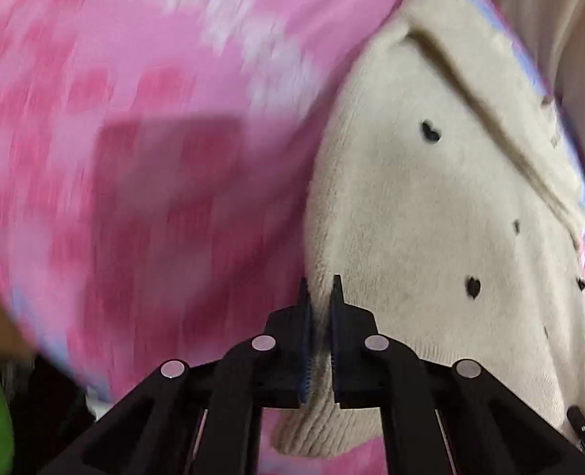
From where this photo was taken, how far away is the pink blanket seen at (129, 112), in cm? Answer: 14.6
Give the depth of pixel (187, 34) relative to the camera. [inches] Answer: 6.4
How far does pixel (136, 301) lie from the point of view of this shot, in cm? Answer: 14.2
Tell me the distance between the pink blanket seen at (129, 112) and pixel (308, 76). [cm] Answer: 12.4
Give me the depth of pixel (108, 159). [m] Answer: 0.140
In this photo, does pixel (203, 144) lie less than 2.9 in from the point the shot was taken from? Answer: No
